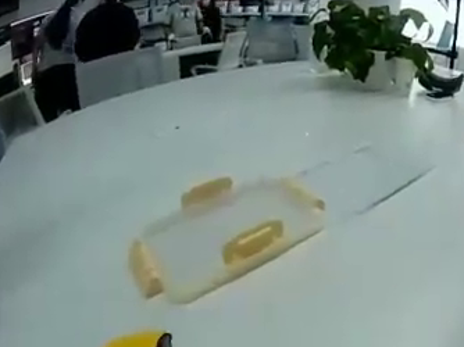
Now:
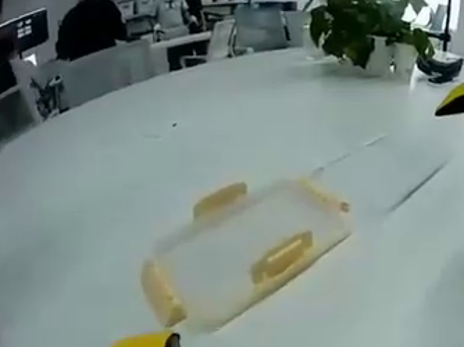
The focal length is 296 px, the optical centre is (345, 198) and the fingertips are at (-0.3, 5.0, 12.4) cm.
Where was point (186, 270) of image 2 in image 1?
[169, 250]
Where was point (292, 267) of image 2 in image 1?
[262, 251]
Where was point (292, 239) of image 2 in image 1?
[262, 226]
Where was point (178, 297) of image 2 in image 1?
[157, 271]
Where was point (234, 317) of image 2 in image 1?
[205, 292]
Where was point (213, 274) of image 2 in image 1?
[192, 254]
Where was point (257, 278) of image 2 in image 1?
[228, 258]
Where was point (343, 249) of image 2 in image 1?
[314, 241]
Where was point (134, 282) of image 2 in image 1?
[122, 258]
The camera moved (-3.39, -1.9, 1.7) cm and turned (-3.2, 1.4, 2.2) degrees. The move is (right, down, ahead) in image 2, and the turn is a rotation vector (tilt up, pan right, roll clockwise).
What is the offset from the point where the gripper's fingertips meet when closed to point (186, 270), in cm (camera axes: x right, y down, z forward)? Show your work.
Same point in image 1: (169, 250)
Lens distortion: large, but it has little effect on this depth
Corrected for the turn = (169, 250) rotated by (3.2, -1.4, -2.2) degrees = (163, 241)
Disparity in y = 241 - 270 = -29 px
Pixels from centre = 241 - 198 = 43 px
Depth = (focal length * move down - pixels from centre * move ahead) / disparity = (296 * (-1.9) - 43 * 1.7) / (-29) = (-562.4 - 73.1) / (-29) = -635.5 / (-29) = 21.9 cm
Right of the camera ~ -13.4 cm
Down from the camera ~ 6.1 cm
Offset = (right, down, depth) - fingertips = (-13.4, 6.1, 21.9) - (-0.3, 5.0, 12.4) = (-13.1, 1.1, 9.5) cm
Between the fingers? no
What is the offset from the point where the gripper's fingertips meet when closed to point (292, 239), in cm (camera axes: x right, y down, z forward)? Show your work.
Same point in image 1: (262, 226)
Lens distortion: small
Corrected for the turn = (262, 226) rotated by (3.2, -1.4, -2.2) degrees = (255, 213)
Disparity in x = 255 - 292 = -37 px
Pixels from centre = 255 - 345 = -90 px
Depth = (focal length * move right - pixels from centre * move ahead) / disparity = (296 * (-3.39) - (-90) * 1.7) / (-37) = (-1003.44 - (-153)) / (-37) = -850.44 / (-37) = 23.0 cm
Right of the camera = (x - centre x) * depth / focal length = (292 - 345) * 23.0 / 296 = -4.1 cm
Down from the camera = (y - centre y) * depth / focal length = (239 - 198) * 23.0 / 296 = 3.2 cm
Offset = (right, down, depth) - fingertips = (-4.1, 3.2, 23.0) - (-0.3, 5.0, 12.4) = (-3.8, -1.8, 10.6) cm
Between the fingers? no
